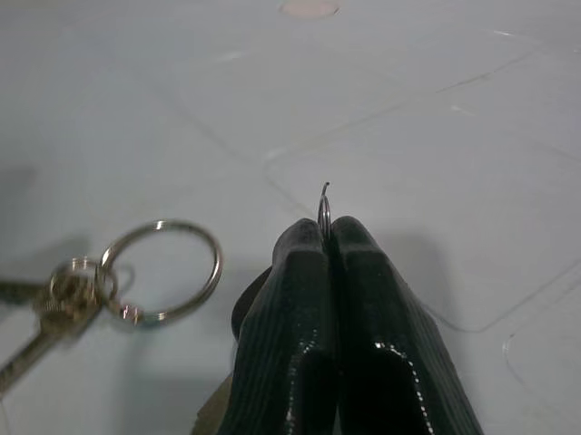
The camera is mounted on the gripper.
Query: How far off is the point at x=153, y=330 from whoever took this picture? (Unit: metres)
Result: 0.114
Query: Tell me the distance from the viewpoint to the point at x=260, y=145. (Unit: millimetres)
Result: 180
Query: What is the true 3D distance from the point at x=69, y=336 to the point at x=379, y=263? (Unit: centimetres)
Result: 9.9
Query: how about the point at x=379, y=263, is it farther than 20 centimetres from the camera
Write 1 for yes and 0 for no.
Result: 0
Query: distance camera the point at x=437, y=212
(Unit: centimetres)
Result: 14.4
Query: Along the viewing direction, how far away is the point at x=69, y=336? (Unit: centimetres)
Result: 11.4
